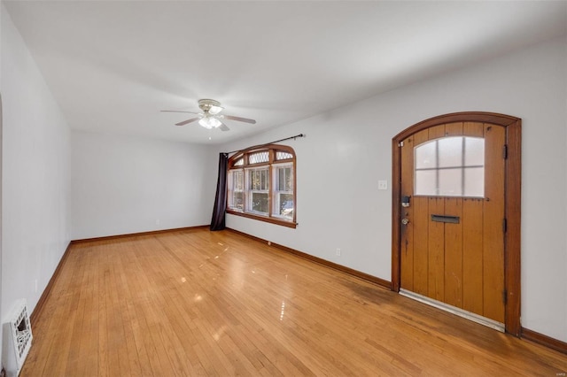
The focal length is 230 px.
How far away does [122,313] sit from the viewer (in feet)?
7.93

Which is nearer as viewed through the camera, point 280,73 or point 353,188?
point 280,73

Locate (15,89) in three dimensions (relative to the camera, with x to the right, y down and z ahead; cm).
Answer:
(-213, -79, 183)

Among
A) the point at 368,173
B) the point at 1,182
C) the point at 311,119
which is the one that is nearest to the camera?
the point at 1,182

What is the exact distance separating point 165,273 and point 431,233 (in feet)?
12.0

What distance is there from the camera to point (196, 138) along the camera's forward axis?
5.97 meters

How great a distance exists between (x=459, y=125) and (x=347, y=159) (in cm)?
141

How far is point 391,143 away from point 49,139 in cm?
439

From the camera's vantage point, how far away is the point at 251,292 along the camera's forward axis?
290 centimetres

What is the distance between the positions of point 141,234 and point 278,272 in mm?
4326

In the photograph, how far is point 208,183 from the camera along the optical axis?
7.12 metres

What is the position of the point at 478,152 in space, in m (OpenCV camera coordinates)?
(1.95, -0.36, 2.30)

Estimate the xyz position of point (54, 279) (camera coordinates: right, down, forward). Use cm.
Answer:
(-319, 127, 321)

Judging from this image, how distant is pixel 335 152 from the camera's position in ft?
12.1

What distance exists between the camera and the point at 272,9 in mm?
1578

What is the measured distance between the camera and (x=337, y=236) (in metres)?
3.63

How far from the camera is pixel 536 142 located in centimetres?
198

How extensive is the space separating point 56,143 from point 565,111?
19.1 feet

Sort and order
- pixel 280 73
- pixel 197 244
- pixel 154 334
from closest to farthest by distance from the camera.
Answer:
pixel 154 334 < pixel 280 73 < pixel 197 244

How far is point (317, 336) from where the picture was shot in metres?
2.06

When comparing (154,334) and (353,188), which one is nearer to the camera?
(154,334)

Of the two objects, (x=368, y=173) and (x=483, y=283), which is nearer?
(x=483, y=283)

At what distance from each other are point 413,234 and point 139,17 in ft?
11.0
